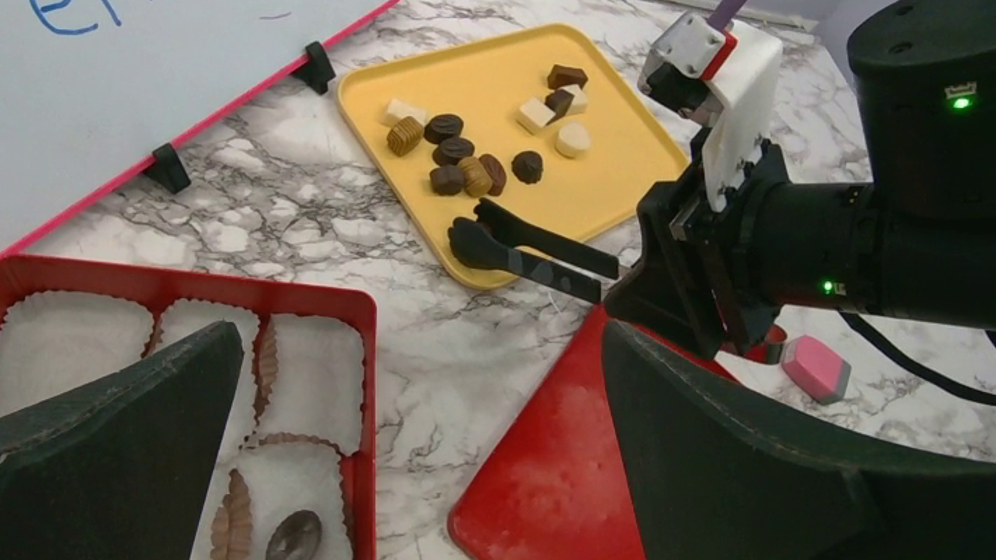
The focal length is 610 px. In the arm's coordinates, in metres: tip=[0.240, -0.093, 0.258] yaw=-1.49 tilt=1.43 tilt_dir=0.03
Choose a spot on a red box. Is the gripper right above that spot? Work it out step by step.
Red box: pixel (24, 275)
Going straight down, the gripper lands at: (294, 499)
Offset right in the picture ≈ -0.159 m
Offset up in the picture ≈ 0.099 m
Picture right, in the arm's axes = (cos(yaw), sin(yaw)) = (cos(-1.49), sin(-1.49)) = (0.081, -0.997)
Picture up, in the arm's axes = (-sin(yaw), cos(yaw)) = (0.997, 0.081)
Move = offset right × picture right + offset up × picture up = -0.159 × (0.081, -0.997) + 0.099 × (0.997, 0.081) = (0.086, 0.167) m
New position = tip + move = (0.240, -0.093) + (0.086, 0.167) = (0.326, 0.074) m
Length of the move = √(0.086² + 0.167²) = 0.188 m
Lined up (within 0.02 m)? 0.188 ≥ 0.02, so no
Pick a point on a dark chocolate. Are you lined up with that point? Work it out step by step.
Dark chocolate: pixel (457, 149)
Going straight down, the gripper lands at: (294, 499)
Offset right in the picture ≈ 0.099 m
Offset up in the picture ≈ 0.275 m
Picture right, in the arm's axes = (cos(yaw), sin(yaw)) = (cos(-1.49), sin(-1.49)) = (0.081, -0.997)
Picture up, in the arm's axes = (-sin(yaw), cos(yaw)) = (0.997, 0.081)
Move = offset right × picture right + offset up × picture up = 0.099 × (0.081, -0.997) + 0.275 × (0.997, 0.081) = (0.282, -0.076) m
New position = tip + move = (0.240, -0.093) + (0.282, -0.076) = (0.522, -0.169) m
Length of the move = √(0.282² + (-0.076)²) = 0.292 m
Lined up (within 0.02 m)? 0.292 ≥ 0.02, so no
